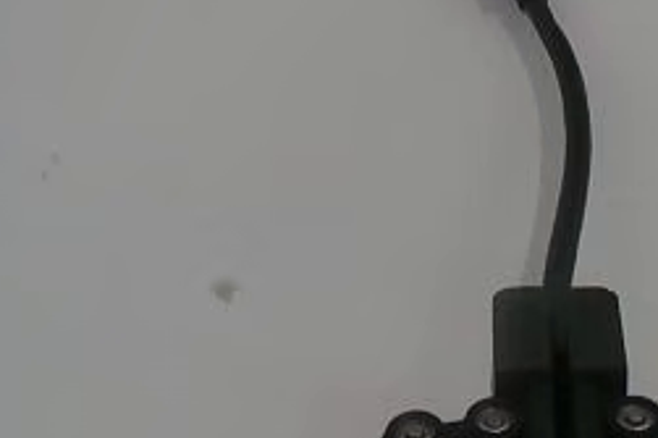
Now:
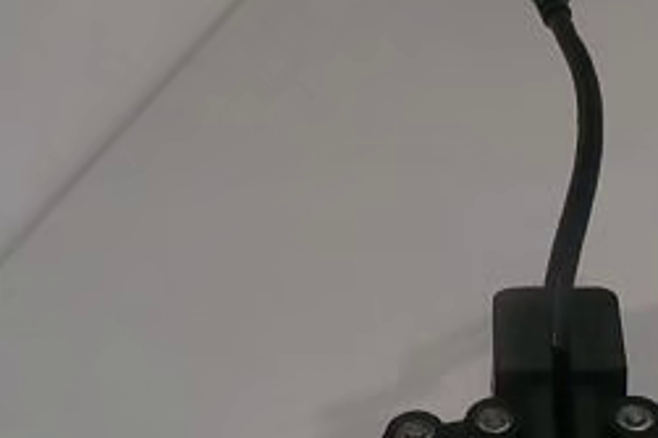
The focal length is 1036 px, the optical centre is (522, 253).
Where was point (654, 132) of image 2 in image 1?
out of view
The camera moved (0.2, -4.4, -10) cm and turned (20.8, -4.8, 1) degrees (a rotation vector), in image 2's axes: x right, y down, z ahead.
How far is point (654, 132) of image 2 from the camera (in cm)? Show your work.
Match in image 1: out of view, so can't triangulate
Estimated depth ≈ 47.8 cm
